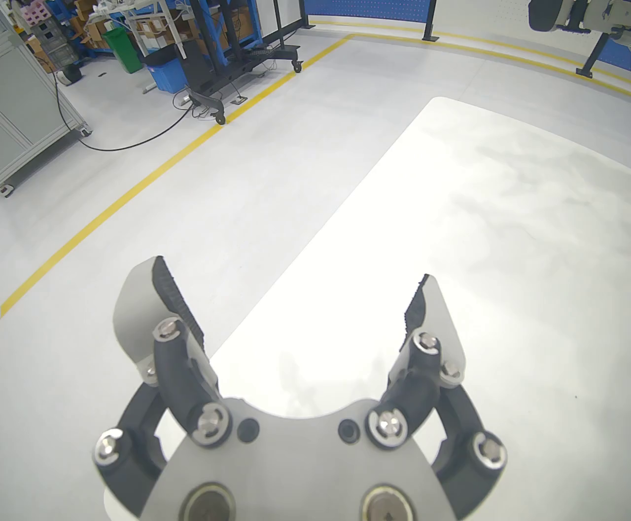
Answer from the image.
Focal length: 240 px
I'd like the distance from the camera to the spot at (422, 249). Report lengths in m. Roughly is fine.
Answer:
The camera is 0.37m from the spot at (422, 249).
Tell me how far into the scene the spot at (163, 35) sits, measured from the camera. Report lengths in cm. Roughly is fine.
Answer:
Looks like 240cm.
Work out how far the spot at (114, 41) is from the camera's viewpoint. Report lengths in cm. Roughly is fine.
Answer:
Depth: 257cm.
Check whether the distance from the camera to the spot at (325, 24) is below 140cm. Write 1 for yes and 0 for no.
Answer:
0
